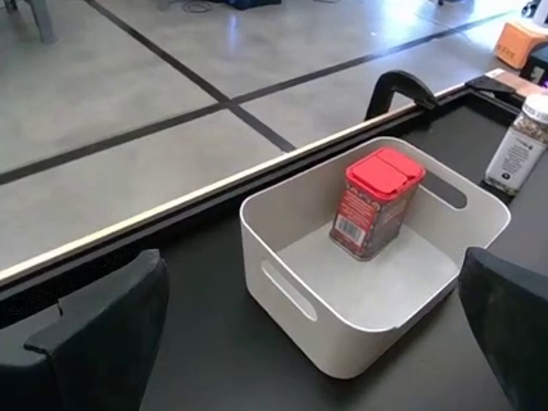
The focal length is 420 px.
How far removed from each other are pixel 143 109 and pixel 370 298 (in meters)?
2.184

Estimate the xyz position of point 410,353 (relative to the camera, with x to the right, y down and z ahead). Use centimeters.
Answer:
(10.4, 11.4, 31.9)

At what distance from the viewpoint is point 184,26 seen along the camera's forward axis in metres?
3.228

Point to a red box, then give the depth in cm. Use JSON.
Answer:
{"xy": [375, 204], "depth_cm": 33.5}

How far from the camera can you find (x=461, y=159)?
0.528 metres

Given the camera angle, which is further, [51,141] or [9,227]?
[51,141]

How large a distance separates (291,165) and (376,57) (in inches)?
114.47

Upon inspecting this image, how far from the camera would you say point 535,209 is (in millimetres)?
466

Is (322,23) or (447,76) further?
(322,23)

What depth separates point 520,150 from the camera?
0.453m

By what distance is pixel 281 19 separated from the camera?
3.480 m

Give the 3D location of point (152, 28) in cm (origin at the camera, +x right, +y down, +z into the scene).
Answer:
(-93.0, -134.7, 313.6)

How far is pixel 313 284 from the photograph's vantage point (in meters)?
0.356

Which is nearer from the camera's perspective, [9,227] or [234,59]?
[9,227]

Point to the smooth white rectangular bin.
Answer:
(298, 303)

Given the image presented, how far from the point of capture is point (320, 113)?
2407mm

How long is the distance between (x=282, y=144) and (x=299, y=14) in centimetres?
198.8

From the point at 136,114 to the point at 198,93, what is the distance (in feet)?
1.344

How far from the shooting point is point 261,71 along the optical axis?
9.019ft
